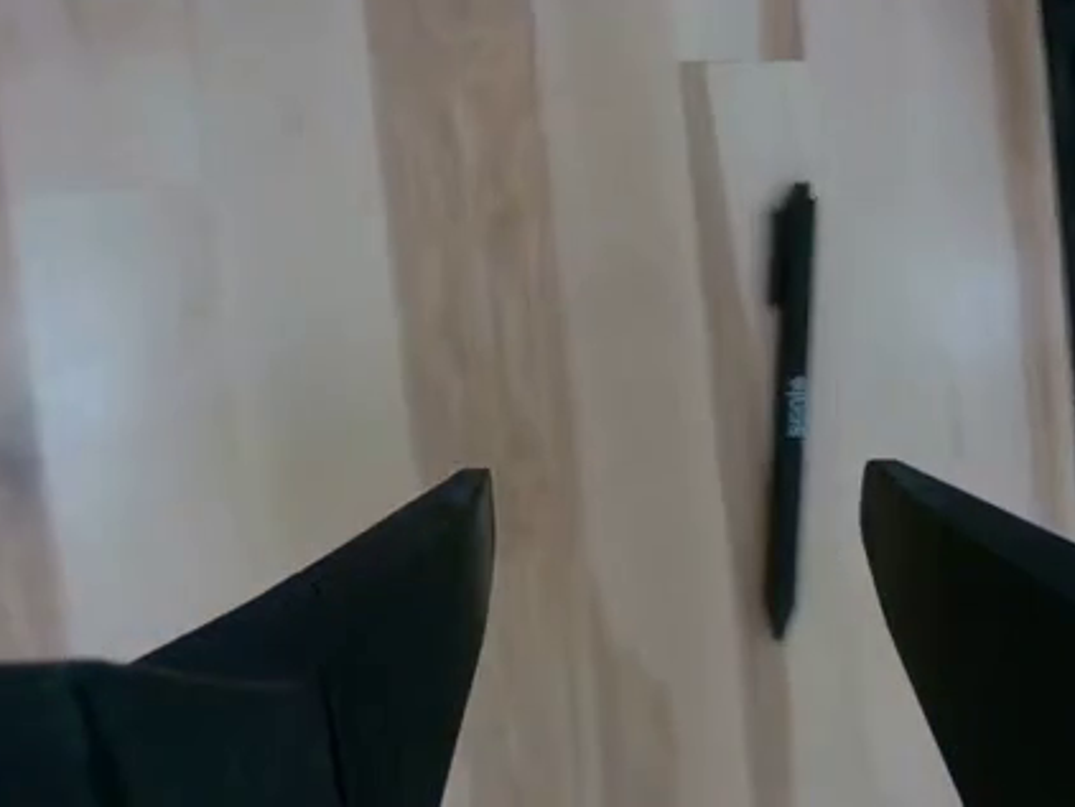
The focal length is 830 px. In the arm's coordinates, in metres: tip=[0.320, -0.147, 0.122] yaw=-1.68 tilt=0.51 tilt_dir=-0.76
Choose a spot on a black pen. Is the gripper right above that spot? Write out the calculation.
Black pen: at (798, 212)
Spot straight below the gripper: (493, 449)
Gap right in the picture ~ 0.093 m
Gap up in the picture ~ 0.071 m
Picture right, in the arm's axes = (cos(yaw), sin(yaw)) = (cos(-1.68), sin(-1.68)) = (-0.109, -0.994)
Picture up, in the arm's axes = (-sin(yaw), cos(yaw)) = (0.994, -0.109)
Move = gap right * picture right + gap up * picture up = 0.093 * (-0.109, -0.994) + 0.071 * (0.994, -0.109) = (0.060, -0.100) m
Goal = tip + move = (0.320, -0.147) + (0.060, -0.100) = (0.380, -0.247) m
Length of the move = sqrt(0.060**2 + (-0.100)**2) = 0.117 m
Lined up (within 0.02 m)? 0.117 >= 0.02, so no
